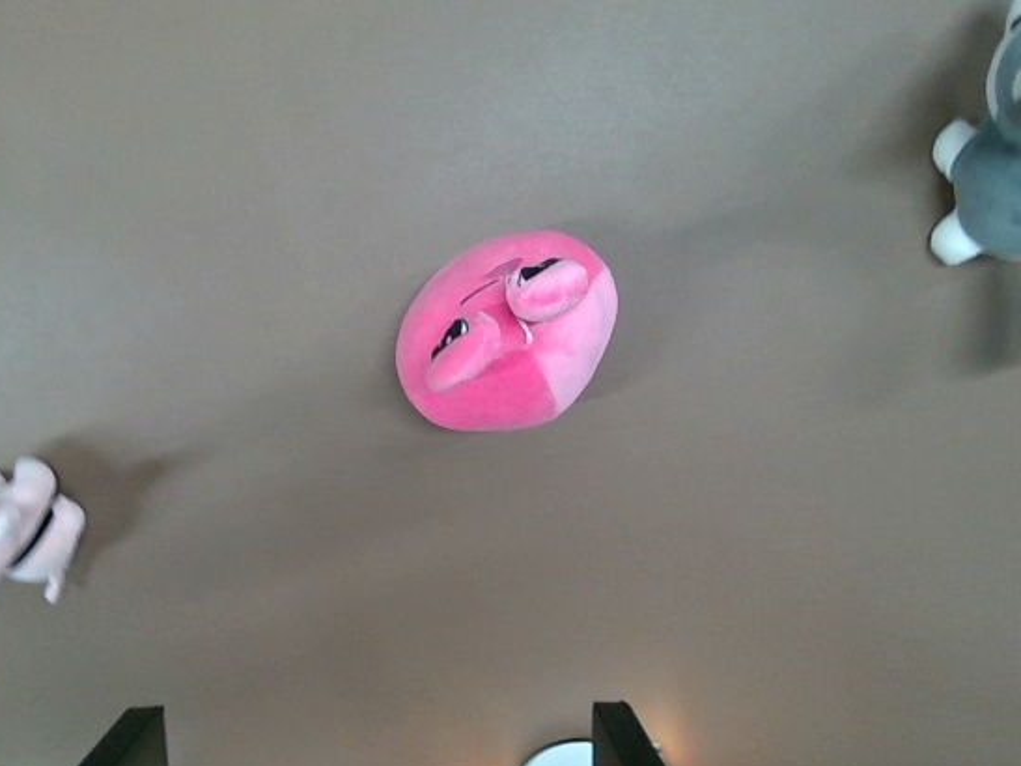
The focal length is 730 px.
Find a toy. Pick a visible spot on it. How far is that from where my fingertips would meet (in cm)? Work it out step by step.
Where the fingertips would meet: at (380, 714), depth ≈ 16.4 cm
Toy: at (504, 335), depth ≈ 50.7 cm
Forward = object depth − fingertip depth = 50.7 − 16.4 = 34.3 cm
Right of the fingertips ≈ 6.4 cm
Down from the fingertips ≈ -14.1 cm
Total distance = √(forward² + right² + down²) = √(34.3² + 6.4² + (-14.1)²) = 37.6 cm
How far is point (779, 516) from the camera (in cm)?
69.3
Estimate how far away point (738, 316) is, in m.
0.641
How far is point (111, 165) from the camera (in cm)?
64.9
